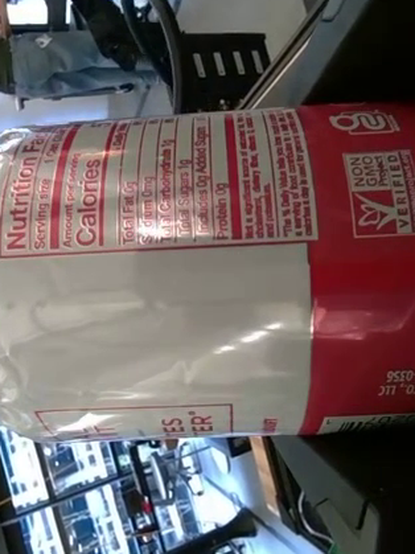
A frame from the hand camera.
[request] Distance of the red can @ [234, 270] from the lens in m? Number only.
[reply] 0.067
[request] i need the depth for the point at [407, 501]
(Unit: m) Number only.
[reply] 0.062
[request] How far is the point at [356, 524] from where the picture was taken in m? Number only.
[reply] 0.060
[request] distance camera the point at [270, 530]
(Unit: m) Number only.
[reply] 3.380
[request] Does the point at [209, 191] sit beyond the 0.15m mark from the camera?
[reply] No
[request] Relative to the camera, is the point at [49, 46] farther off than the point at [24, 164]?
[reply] Yes
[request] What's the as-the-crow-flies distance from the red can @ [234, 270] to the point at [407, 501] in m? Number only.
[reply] 0.044
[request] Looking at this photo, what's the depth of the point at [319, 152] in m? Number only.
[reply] 0.071
